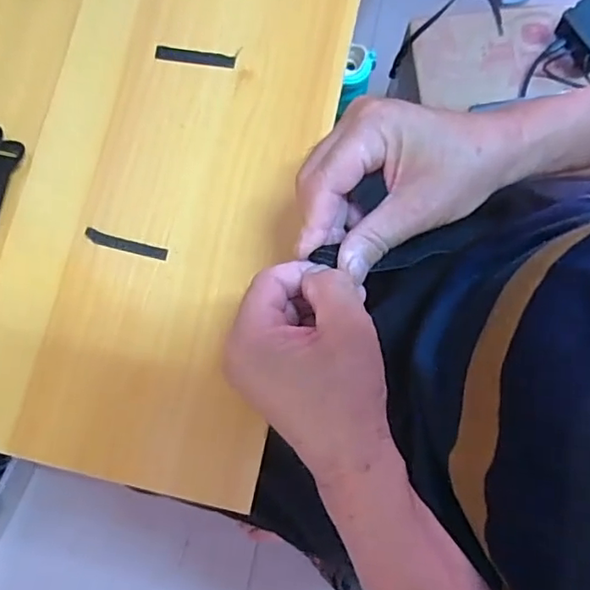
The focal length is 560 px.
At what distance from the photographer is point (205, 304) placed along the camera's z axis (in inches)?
15.28

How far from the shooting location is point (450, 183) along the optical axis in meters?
0.304

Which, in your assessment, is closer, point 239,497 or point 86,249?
point 239,497

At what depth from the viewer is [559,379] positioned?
29.7 cm

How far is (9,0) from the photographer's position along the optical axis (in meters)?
0.445

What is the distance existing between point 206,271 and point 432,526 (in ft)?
0.708

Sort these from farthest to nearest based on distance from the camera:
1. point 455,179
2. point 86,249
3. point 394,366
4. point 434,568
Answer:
point 394,366
point 86,249
point 455,179
point 434,568

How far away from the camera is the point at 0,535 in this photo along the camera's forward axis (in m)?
0.771

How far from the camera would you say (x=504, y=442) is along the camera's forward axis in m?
0.319

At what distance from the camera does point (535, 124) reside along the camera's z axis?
32.0 cm

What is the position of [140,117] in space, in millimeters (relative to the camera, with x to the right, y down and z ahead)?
(-118, -132, 415)

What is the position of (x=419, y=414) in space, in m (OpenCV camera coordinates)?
(0.088, 0.087, 0.413)

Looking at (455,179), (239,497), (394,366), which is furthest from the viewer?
(394,366)

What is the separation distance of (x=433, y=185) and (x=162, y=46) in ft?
0.821

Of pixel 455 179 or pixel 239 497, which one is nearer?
pixel 455 179

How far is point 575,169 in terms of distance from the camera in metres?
0.343

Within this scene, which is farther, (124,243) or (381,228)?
(124,243)

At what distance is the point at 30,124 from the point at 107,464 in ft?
0.839

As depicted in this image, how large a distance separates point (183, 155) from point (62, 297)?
0.135 metres

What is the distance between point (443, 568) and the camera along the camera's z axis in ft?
0.893

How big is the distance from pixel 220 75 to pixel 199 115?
3.6cm

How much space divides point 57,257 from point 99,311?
50 millimetres

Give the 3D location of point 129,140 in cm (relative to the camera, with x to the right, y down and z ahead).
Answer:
(-12.5, -11.4, 41.1)
